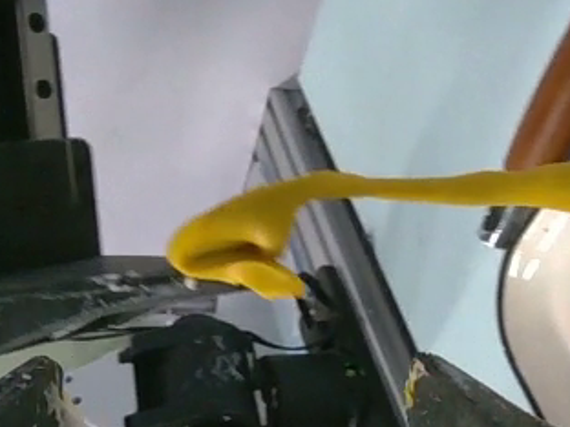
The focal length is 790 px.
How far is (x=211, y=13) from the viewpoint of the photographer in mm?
662

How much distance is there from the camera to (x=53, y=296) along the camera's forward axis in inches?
7.67

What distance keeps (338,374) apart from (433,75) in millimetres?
194

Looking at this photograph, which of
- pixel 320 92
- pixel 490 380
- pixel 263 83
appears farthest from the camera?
pixel 263 83

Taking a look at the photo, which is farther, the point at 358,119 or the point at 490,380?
the point at 358,119

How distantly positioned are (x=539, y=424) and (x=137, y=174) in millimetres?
681

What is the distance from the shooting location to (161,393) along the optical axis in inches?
18.08

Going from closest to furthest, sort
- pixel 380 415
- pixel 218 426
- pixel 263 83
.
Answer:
1. pixel 218 426
2. pixel 380 415
3. pixel 263 83

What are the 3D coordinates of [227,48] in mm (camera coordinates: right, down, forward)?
(-51, -141, 688)

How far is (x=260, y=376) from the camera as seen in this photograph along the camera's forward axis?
485 millimetres

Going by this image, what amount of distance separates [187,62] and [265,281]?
536mm

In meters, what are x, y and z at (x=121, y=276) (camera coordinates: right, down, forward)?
(-0.042, 0.016, 0.200)

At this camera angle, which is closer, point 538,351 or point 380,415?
point 538,351

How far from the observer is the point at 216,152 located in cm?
76.4

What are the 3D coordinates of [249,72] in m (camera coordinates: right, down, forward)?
(-0.033, -0.125, 0.711)

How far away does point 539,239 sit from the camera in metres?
0.35

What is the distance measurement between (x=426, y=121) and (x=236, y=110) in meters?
0.30

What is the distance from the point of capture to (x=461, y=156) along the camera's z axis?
431mm

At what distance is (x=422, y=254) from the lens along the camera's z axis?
46.6 centimetres

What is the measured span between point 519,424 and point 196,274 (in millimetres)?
98

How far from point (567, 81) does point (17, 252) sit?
8.76 inches

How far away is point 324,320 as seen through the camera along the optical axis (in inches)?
21.84

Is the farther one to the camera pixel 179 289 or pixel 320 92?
pixel 320 92
